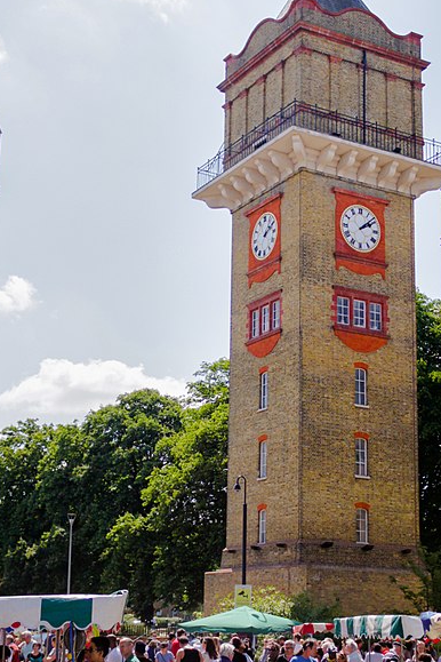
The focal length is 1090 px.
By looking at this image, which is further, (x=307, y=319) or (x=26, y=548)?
(x=26, y=548)

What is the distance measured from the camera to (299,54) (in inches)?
1694

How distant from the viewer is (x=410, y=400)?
142 feet

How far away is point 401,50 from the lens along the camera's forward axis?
153 ft

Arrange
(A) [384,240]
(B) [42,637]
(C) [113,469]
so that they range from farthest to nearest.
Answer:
(C) [113,469], (A) [384,240], (B) [42,637]

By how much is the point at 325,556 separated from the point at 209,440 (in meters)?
12.2

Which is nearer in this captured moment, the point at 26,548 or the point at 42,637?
the point at 42,637

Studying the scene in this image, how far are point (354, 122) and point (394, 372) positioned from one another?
10.0 metres

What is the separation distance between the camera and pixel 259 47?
46.9 metres

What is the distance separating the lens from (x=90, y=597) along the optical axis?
12040 millimetres

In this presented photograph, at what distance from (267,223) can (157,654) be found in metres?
20.7

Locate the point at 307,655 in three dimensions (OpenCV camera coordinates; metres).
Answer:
(1.49, 5.51, 18.17)

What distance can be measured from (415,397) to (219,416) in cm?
1094

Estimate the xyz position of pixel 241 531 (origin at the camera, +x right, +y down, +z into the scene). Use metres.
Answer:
(0.83, 7.82, 42.11)

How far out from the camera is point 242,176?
4513 cm

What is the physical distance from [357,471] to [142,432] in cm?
1867

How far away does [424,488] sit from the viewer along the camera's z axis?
149 ft

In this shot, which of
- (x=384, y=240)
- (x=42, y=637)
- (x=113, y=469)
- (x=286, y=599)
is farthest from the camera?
(x=113, y=469)

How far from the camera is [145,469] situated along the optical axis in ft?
181

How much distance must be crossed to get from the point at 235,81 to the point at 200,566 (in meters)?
21.4

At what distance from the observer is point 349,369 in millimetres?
41682

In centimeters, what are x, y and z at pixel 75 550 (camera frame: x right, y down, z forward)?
(-766, 1162, 5705)

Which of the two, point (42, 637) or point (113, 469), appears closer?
point (42, 637)
